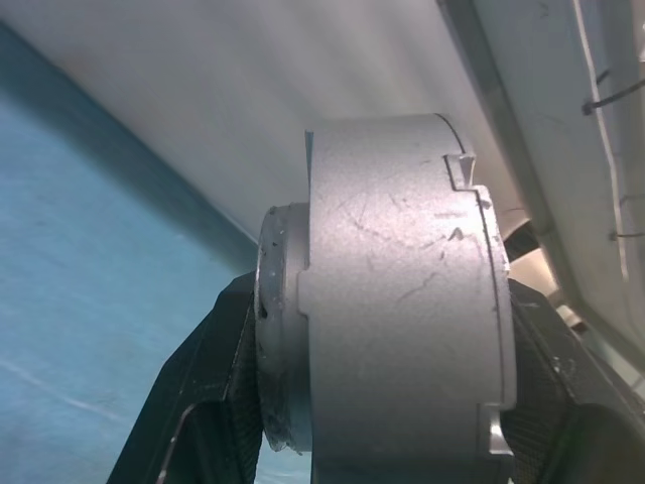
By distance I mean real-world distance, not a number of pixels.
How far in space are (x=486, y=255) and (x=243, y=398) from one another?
0.154 ft

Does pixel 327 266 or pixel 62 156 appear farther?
pixel 62 156

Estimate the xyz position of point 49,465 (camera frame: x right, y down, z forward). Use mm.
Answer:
(-132, 106, 187)

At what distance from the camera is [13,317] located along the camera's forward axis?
0.741 feet

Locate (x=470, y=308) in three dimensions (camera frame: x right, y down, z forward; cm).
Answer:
(2.3, 1.0, 6.3)

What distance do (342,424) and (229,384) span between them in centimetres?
1.8

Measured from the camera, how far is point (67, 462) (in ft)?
0.637

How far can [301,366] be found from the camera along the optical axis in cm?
6.6

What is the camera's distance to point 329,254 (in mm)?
65

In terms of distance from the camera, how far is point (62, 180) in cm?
36.5

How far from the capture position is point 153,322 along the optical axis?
33.1 cm

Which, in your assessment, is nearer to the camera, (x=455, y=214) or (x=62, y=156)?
(x=455, y=214)

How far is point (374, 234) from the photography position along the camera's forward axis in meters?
0.066

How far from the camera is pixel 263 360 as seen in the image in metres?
0.070

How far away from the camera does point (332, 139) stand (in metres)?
0.079

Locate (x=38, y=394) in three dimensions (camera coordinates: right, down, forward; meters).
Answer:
(-0.152, 0.079, 0.207)

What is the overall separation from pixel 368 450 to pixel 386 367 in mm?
13

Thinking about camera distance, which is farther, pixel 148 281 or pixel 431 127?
pixel 148 281

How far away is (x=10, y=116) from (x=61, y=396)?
0.973ft

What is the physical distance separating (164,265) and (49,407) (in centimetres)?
21.8

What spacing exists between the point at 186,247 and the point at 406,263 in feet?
1.504
